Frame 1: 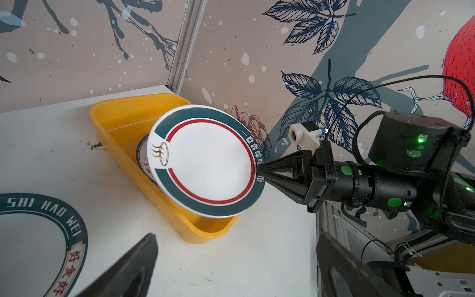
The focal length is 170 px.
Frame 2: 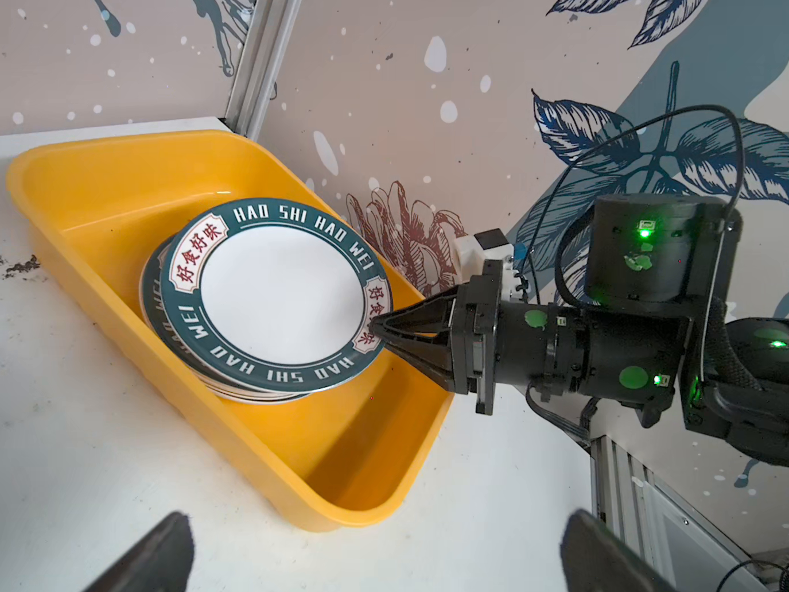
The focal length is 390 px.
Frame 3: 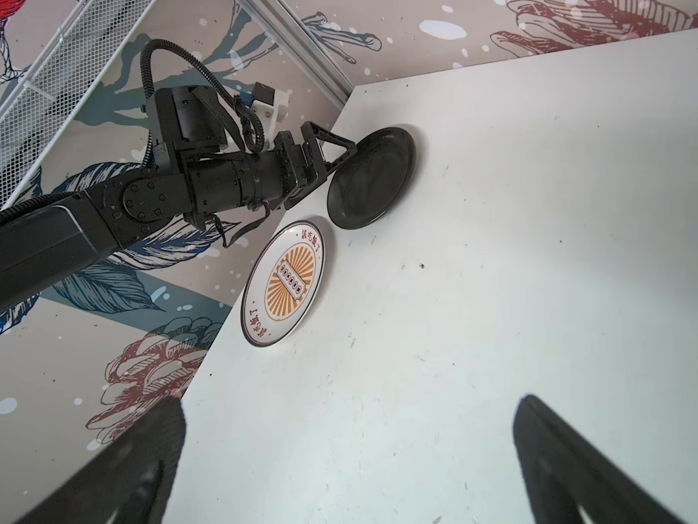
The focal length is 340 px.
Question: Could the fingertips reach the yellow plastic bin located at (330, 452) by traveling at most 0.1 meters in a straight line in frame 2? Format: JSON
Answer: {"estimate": false}

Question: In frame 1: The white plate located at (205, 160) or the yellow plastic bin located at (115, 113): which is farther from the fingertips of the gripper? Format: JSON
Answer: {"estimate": "yellow plastic bin"}

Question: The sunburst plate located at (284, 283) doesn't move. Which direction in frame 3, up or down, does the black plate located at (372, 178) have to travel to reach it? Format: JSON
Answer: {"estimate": "down"}

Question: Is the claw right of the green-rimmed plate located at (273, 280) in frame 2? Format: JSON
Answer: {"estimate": true}

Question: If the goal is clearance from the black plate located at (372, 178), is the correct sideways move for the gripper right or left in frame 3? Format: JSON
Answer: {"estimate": "left"}

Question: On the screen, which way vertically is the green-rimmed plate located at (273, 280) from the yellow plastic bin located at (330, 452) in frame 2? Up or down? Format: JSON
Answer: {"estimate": "up"}

